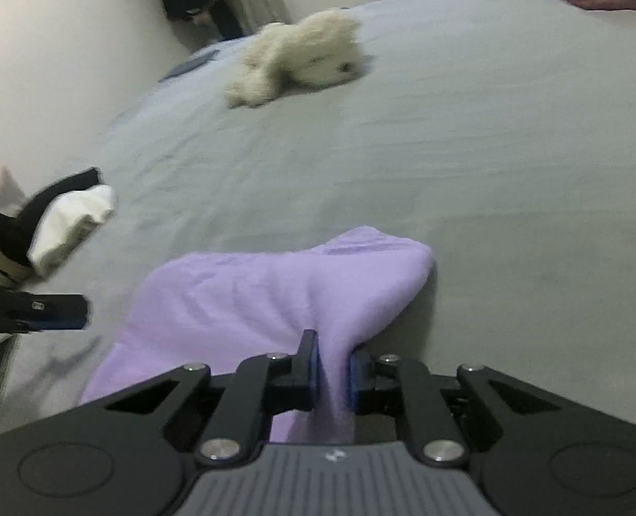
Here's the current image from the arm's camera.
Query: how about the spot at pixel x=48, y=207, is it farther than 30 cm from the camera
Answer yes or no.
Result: Yes.
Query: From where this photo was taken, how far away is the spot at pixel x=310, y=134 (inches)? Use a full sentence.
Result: The spot at pixel x=310, y=134 sits 16.3 in from the camera.
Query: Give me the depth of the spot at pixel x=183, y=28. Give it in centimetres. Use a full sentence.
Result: Looking through the camera, the spot at pixel x=183, y=28 is about 214.8 cm away.
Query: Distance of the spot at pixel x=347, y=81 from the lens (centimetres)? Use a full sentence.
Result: In camera coordinates, the spot at pixel x=347, y=81 has a depth of 52.0 cm.
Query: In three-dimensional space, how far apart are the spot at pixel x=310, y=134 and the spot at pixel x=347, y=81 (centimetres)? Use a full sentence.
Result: The actual distance between the spot at pixel x=310, y=134 and the spot at pixel x=347, y=81 is close to 17.1 cm.
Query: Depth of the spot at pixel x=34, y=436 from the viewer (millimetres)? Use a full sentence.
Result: The spot at pixel x=34, y=436 sits 47 mm from the camera.
